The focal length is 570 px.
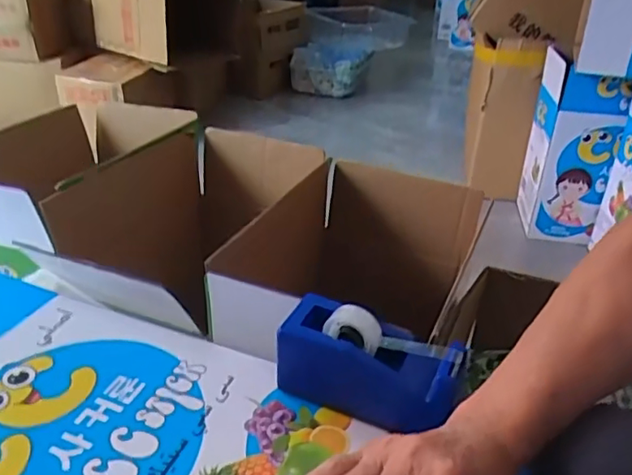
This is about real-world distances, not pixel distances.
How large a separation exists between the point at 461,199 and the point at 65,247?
626 mm

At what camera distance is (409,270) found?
2.993ft

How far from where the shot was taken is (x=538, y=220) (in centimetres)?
171.7

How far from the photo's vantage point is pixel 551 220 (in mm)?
1709

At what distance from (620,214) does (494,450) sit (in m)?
1.363

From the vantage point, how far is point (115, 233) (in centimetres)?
92.4

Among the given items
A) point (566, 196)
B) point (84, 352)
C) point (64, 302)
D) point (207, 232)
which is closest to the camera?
point (84, 352)

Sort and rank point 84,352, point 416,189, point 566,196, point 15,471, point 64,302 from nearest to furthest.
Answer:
point 15,471 → point 84,352 → point 64,302 → point 416,189 → point 566,196

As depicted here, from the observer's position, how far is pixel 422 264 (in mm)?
912

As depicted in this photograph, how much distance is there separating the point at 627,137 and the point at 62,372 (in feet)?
4.988

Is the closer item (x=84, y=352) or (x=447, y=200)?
(x=84, y=352)

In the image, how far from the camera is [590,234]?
1.677 meters

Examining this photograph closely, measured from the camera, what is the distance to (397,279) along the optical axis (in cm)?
91.8

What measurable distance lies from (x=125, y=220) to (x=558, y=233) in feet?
4.398

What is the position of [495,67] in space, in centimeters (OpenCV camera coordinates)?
(59.4, -56.4, 189.3)

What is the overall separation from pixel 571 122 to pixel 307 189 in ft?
3.607

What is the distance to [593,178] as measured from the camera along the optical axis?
1673mm

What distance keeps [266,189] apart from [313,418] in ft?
1.689

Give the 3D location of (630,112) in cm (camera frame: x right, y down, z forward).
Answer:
(83.4, -33.0, 151.2)

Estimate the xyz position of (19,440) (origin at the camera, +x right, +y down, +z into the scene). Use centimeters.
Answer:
(-23.2, 15.8, 44.5)

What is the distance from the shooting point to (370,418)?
0.467 meters

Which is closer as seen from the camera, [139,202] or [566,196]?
[139,202]

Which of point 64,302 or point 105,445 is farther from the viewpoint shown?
point 64,302
